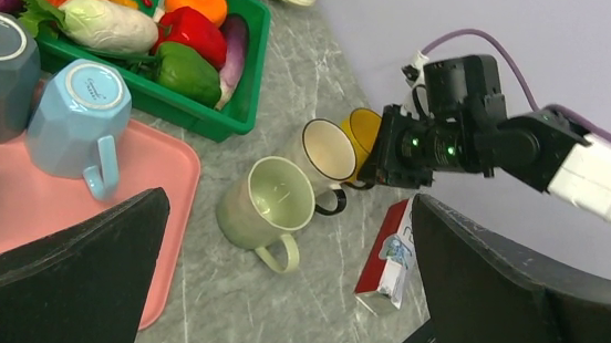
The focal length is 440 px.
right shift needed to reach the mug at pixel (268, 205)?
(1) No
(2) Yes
(1)
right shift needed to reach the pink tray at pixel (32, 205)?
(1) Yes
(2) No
(2)
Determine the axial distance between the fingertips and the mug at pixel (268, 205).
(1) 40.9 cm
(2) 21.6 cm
(2)
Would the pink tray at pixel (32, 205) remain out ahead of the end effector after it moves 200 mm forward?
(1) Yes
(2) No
(2)
